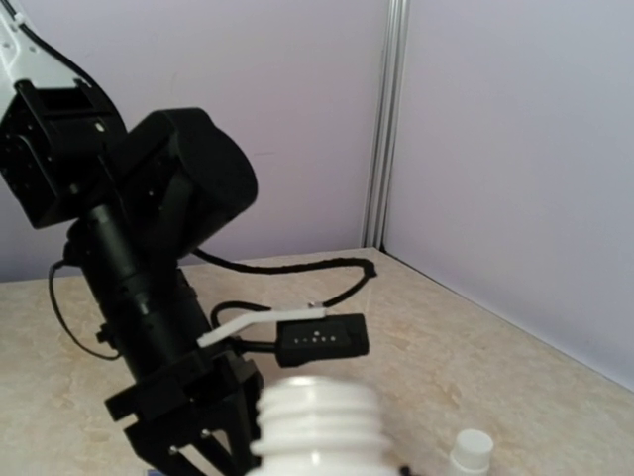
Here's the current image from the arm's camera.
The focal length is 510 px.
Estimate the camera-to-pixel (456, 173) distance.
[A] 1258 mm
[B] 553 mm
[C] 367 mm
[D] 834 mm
D
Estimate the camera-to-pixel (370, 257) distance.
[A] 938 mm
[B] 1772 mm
A
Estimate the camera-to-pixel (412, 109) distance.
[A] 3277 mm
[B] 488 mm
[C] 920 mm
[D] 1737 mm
C
